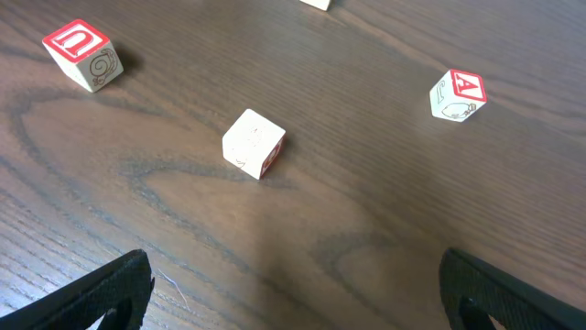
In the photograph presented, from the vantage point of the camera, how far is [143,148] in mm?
203

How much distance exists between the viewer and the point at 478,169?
0.245 metres

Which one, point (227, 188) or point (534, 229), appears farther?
point (534, 229)

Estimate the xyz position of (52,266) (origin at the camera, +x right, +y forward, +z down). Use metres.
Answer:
(-0.133, 0.165, 0.058)

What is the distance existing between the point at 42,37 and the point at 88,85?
6.9cm

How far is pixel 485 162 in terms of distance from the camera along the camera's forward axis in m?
0.250

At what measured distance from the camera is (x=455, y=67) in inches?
11.59

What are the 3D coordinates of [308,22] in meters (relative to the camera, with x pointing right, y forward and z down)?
(0.017, 0.286, -0.136)

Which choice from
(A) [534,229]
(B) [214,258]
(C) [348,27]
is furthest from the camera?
(C) [348,27]

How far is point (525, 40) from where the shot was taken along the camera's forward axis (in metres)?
0.334

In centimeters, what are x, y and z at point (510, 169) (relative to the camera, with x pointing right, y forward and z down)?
(18.8, 25.1, 0.5)

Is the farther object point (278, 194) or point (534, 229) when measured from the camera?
point (534, 229)

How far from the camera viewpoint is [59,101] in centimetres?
20.8

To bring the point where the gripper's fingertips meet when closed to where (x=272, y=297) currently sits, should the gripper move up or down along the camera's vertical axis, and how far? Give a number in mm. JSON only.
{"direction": "down", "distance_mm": 45}

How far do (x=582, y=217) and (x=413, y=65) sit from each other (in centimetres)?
18.9

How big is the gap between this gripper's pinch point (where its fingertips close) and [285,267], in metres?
0.096

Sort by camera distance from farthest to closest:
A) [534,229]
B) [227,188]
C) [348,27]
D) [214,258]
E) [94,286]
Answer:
[348,27]
[534,229]
[227,188]
[214,258]
[94,286]

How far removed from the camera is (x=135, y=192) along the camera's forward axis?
190 mm

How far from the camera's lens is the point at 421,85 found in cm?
27.5

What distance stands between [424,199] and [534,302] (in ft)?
0.563

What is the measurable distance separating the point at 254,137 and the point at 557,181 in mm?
263

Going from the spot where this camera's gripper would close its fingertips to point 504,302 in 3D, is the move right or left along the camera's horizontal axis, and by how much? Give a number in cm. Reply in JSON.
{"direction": "right", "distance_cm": 4.6}

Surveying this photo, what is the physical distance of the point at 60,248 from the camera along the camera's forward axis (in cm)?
16.9

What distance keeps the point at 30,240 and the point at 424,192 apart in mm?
259

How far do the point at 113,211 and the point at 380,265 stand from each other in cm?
17.5

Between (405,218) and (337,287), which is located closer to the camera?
(337,287)

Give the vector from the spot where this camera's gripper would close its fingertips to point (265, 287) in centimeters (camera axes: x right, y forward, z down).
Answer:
(-1.5, 8.5, 4.0)
